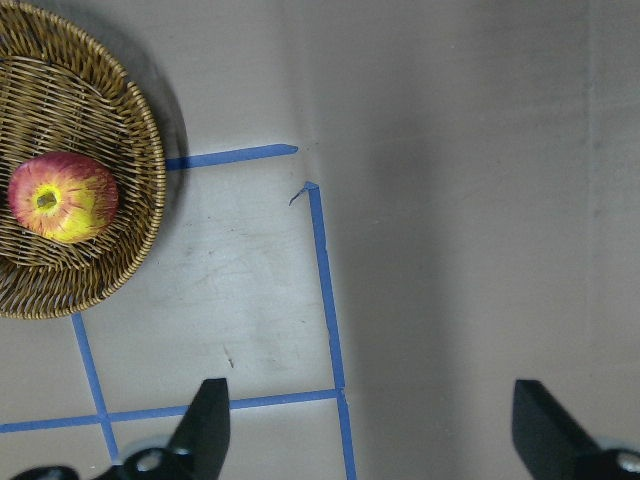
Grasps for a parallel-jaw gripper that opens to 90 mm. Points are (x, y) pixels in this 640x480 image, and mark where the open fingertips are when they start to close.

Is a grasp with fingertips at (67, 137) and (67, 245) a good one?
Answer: Yes

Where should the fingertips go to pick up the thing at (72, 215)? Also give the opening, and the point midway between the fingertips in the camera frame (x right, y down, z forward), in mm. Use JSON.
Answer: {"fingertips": [[52, 140], [89, 248]], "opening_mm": 90, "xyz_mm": [-206, -35, 375]}

